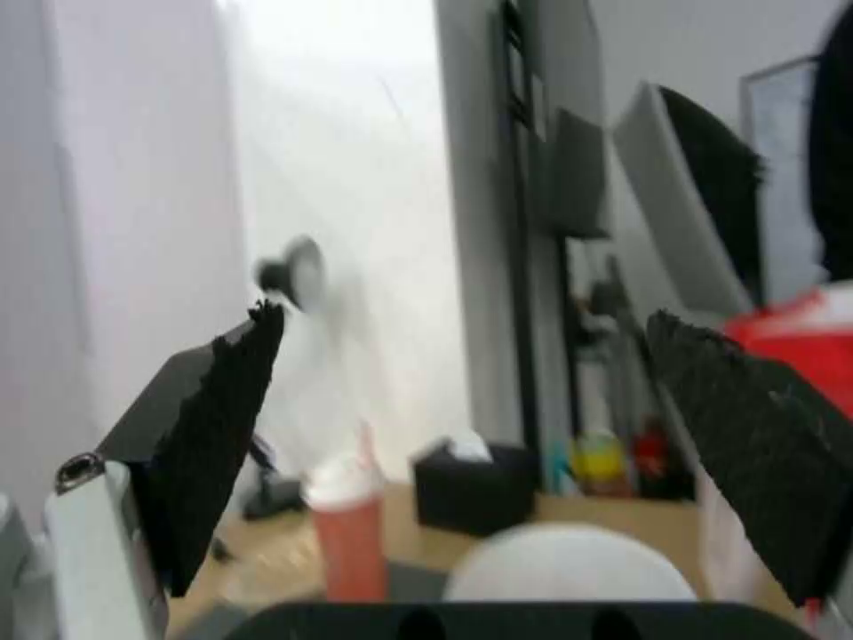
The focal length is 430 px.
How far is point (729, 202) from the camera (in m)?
1.578
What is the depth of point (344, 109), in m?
1.076
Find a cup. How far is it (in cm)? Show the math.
Position in the image: (342, 492)
Edges: (316, 530), (381, 527)
Apparent size = sqrt((381 - 316)^2 + (530 - 527)^2) = 65 px
True size: about 6.9 cm
Distance from the camera = focal length * true size / apparent size = 430 * 6.9 / 65 = 45.6 cm
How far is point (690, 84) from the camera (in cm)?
267.6
